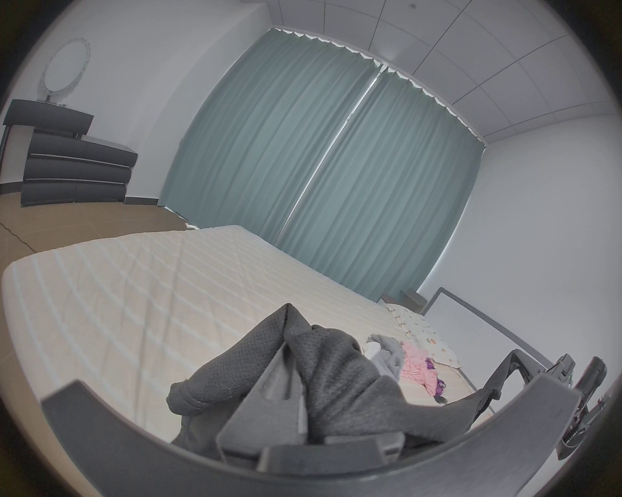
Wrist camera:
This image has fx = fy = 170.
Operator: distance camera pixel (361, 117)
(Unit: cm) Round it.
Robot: 141
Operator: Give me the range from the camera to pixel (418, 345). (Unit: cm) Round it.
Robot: 87
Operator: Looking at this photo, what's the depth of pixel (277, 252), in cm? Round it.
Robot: 127
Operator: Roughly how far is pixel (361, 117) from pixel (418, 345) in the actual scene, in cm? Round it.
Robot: 205
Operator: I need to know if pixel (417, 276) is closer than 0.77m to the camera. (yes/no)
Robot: no
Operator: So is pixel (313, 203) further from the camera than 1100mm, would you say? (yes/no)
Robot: yes
